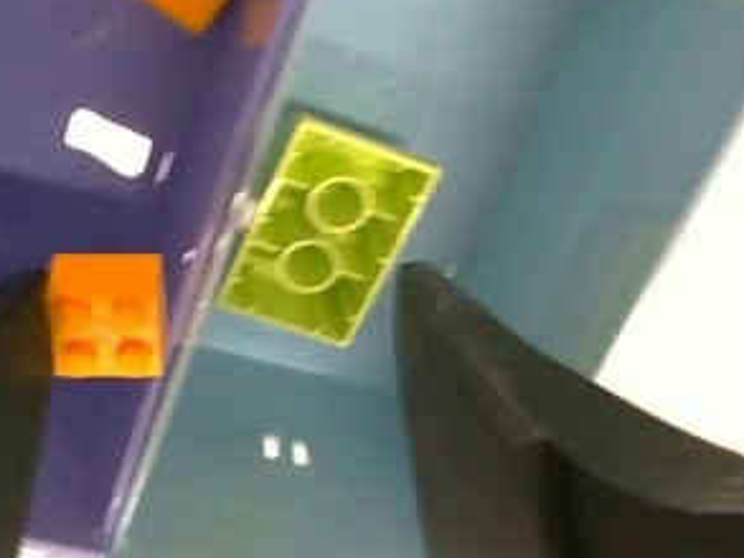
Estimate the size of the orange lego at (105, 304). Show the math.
Physical size ≈ 1.8 cm
Edge pixels: (105, 254), (105, 376)
Apparent size = 376 − 254 = 122 px
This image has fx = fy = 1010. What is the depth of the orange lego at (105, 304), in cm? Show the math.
Depth = focal length × physical size / apparent size = 1010 × 1.8 / 122 = 14.9 cm
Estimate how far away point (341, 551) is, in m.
0.202
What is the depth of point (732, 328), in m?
0.260
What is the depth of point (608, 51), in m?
0.201
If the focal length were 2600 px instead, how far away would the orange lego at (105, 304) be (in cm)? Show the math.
Depth = focal length × physical size / apparent size = 2600 × 1.8 / 122 = 38.4 cm
